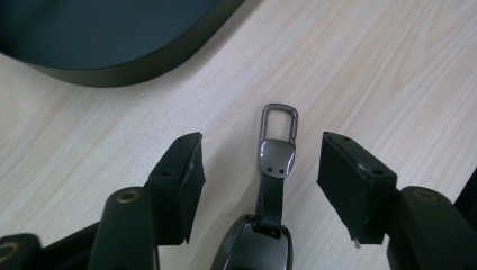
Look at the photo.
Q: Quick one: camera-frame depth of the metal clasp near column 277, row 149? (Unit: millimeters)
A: The metal clasp near column 277, row 149 sits about 138 mm away.
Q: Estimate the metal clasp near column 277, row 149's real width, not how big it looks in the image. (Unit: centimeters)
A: About 2.0 cm, judging by the image.
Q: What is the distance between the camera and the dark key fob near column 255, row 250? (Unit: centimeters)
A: Estimated at 12.0 cm.
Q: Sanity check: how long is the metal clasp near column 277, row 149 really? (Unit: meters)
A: Best guess, 0.043 m.
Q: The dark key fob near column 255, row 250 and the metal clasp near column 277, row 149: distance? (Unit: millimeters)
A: Best guess: 54 mm.
